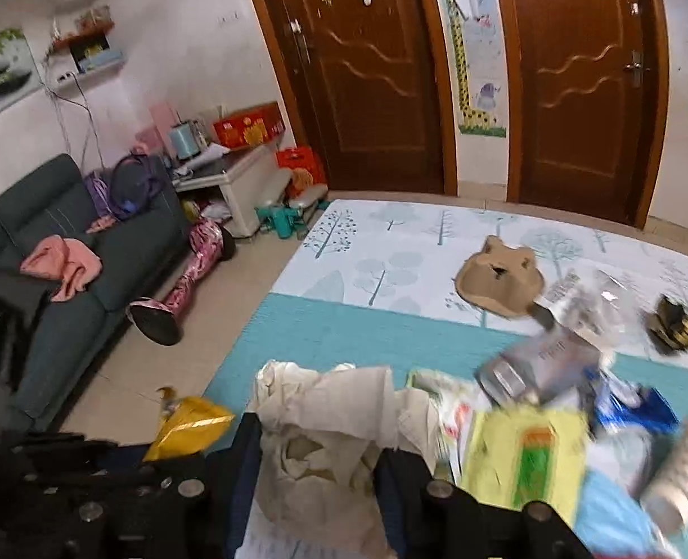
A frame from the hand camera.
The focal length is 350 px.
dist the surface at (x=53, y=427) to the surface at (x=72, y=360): 37 centimetres
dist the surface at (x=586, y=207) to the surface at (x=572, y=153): 32 centimetres
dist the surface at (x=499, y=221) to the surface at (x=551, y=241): 8 centimetres
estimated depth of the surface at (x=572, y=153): 157 centimetres
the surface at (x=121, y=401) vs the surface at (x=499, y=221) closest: the surface at (x=499, y=221)
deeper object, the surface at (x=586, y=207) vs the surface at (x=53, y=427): the surface at (x=586, y=207)
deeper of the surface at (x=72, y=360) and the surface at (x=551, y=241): the surface at (x=72, y=360)
